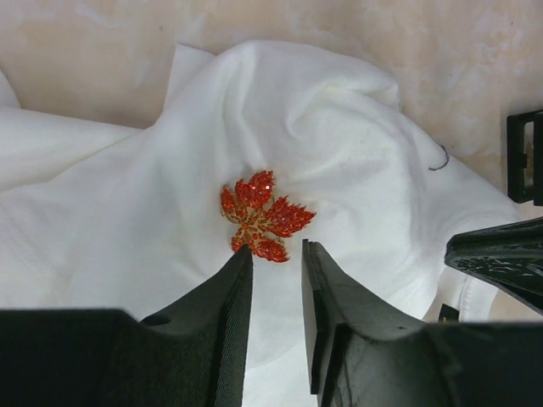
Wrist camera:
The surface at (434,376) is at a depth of 0.034 m.
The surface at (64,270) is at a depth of 0.150 m.
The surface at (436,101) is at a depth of 0.252 m.
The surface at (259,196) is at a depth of 0.173 m.
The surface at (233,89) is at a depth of 0.163 m.
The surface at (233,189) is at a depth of 0.177 m.
